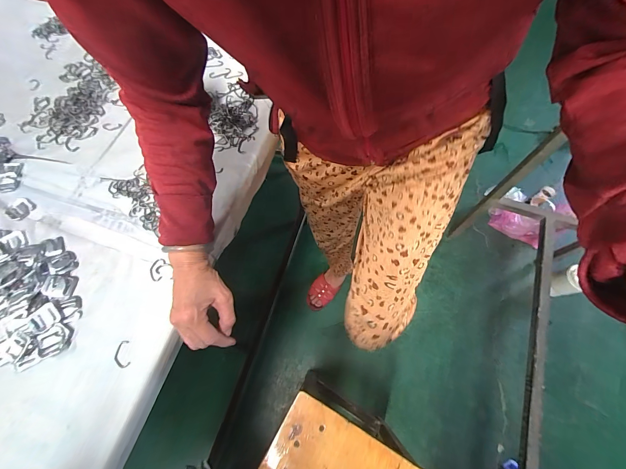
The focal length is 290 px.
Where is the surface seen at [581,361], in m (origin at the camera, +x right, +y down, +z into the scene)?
(0.987, 0.469, 1.055)

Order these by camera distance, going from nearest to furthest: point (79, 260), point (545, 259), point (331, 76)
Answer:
1. point (331, 76)
2. point (79, 260)
3. point (545, 259)

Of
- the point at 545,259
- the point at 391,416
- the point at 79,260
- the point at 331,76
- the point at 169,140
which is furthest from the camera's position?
the point at 391,416

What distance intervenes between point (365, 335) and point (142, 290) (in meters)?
0.347

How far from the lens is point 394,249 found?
1.466 ft

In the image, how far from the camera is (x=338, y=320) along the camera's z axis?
116.0cm

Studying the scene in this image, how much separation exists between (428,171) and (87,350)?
520 mm

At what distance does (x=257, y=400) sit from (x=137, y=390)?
28.80 inches

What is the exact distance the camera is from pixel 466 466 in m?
0.911

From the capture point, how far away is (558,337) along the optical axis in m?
1.127

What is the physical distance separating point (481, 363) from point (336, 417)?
860mm

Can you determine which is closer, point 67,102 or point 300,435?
point 300,435

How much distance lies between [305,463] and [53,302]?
434 mm

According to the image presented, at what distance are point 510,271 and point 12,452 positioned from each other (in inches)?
58.27

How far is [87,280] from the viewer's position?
0.408 meters

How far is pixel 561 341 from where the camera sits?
1114 millimetres

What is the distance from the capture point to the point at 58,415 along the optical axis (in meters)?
0.339

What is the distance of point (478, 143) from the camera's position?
40.9cm

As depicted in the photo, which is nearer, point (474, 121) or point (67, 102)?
point (474, 121)

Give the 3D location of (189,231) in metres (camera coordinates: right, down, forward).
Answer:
(-0.151, -0.004, 0.350)

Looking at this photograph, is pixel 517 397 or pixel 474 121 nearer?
pixel 474 121

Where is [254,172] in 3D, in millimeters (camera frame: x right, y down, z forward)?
(-101, -106, 491)

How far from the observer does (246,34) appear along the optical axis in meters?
0.174
